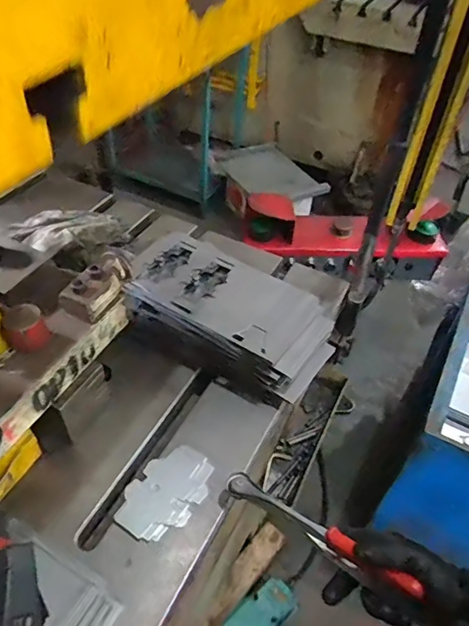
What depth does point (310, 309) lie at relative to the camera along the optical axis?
69.5 centimetres

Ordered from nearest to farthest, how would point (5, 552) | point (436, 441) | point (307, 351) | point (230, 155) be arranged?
point (5, 552) < point (307, 351) < point (436, 441) < point (230, 155)

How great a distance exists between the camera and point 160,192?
2.756 metres

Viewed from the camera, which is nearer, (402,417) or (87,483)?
(87,483)

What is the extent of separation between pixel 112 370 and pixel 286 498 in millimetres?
387

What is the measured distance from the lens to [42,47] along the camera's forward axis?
21.8cm

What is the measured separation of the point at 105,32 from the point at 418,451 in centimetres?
108.4

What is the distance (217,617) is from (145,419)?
83.8cm

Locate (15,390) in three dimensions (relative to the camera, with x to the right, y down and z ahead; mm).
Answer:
(-231, 82, 509)

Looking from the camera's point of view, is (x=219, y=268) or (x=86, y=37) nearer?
(x=86, y=37)

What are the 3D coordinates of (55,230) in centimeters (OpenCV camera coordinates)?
(-29.8, -13.6, 80.2)

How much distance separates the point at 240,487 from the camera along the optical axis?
0.539m

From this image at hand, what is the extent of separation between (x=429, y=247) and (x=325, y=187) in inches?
60.87

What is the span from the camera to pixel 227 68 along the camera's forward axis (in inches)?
104.39

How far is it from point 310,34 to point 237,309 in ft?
7.601

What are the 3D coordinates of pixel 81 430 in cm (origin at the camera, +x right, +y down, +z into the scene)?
(-19.4, 14.9, 60.9)

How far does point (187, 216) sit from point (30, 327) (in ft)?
7.976

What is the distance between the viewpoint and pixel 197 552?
1.724 ft

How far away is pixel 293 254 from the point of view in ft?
4.366

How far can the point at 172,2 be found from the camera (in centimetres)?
28.6

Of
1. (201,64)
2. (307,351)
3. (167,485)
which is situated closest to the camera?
(201,64)

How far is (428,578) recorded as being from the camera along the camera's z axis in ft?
1.384
